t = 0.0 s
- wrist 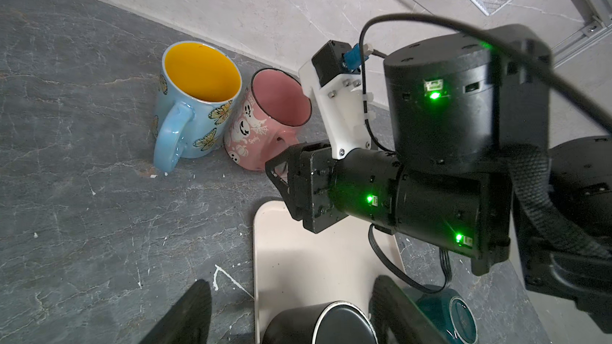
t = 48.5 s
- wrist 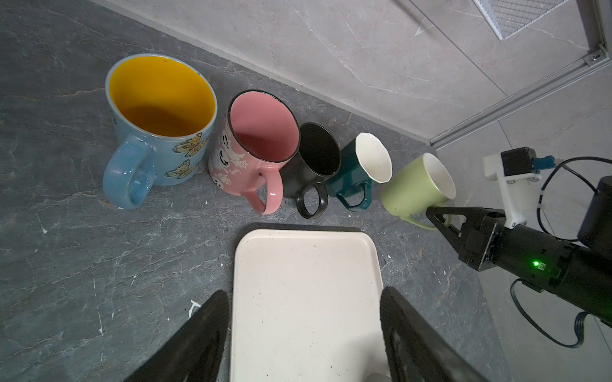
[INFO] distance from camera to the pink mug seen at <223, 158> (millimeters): 246
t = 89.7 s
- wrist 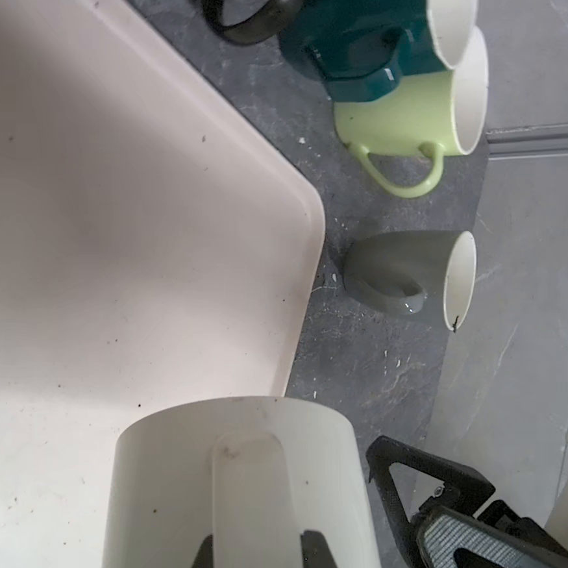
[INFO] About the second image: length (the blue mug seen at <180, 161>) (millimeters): 130
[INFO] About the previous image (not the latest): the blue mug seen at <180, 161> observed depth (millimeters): 219
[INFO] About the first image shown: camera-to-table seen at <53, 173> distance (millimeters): 256
